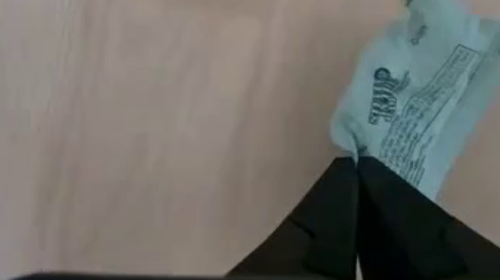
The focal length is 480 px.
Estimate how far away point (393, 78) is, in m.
0.113
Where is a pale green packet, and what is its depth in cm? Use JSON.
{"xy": [432, 64], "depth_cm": 11.4}
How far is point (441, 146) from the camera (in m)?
0.115
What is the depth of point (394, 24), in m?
0.115
